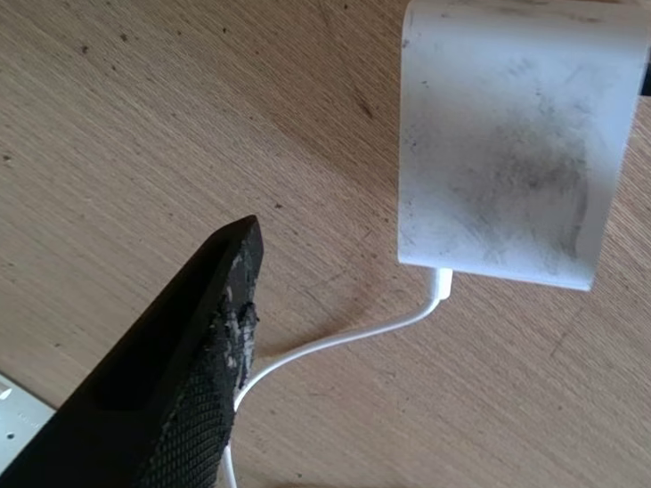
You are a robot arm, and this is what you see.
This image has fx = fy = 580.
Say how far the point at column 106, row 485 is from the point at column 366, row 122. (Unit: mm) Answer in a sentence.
Taking depth into account, the point at column 106, row 485 and the point at column 366, row 122 are 106 mm apart.
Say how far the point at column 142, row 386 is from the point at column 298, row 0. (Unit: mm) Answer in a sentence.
Taking depth into account, the point at column 142, row 386 and the point at column 298, row 0 are 93 mm apart.
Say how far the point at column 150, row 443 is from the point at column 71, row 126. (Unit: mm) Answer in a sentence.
Taking depth into account, the point at column 150, row 443 and the point at column 71, row 126 are 129 mm apart.
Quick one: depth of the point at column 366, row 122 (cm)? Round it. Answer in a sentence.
The point at column 366, row 122 has a depth from the camera of 15 cm.
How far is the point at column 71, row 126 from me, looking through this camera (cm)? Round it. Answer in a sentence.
Along the camera's viewing axis, the point at column 71, row 126 is 18 cm out.
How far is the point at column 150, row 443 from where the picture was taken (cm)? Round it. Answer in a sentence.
The point at column 150, row 443 sits 7 cm from the camera.
